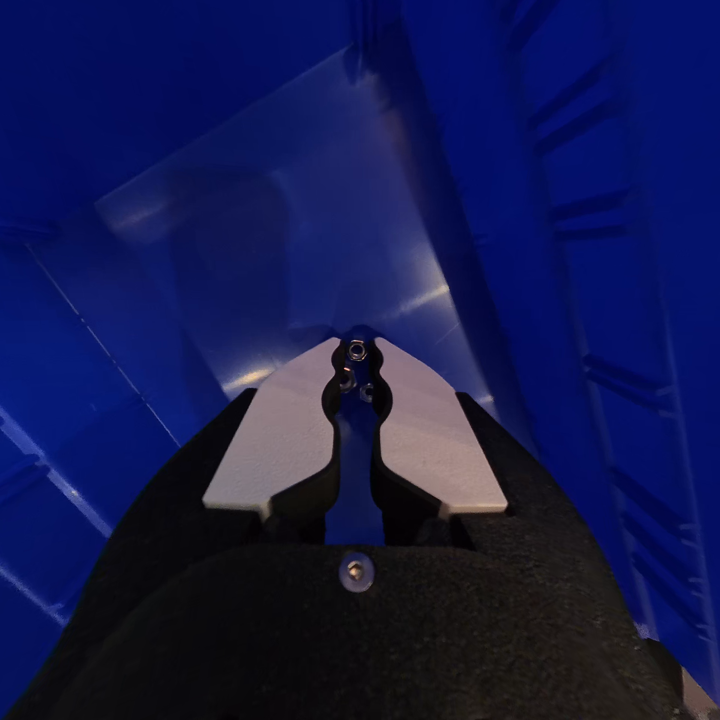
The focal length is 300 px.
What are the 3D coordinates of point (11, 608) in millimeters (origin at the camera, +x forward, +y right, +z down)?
(96, -110, 79)

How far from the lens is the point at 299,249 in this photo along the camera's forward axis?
136mm

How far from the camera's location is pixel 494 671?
0.131 ft

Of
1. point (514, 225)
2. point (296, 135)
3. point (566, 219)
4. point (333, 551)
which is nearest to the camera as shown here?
point (333, 551)

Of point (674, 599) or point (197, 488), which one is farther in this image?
point (674, 599)

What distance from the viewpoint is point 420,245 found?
0.135 meters

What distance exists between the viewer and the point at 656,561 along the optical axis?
110mm

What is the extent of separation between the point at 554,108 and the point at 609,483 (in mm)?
127

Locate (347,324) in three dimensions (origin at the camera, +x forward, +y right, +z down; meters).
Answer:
(0.147, -0.006, -0.017)

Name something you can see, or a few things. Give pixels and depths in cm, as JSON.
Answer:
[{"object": "blue bin", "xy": [272, 195], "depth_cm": 13.0}, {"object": "small silver hex nut", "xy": [357, 350], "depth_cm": 14.8}]

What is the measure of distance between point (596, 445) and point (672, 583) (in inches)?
2.05

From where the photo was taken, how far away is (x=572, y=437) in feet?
0.420

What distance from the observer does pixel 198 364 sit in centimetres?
15.4

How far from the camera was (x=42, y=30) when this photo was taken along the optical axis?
0.068 m

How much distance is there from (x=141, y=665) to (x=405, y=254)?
140 mm

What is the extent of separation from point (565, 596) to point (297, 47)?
0.542 ft

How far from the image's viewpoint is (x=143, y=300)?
144mm

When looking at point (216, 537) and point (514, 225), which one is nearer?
point (216, 537)
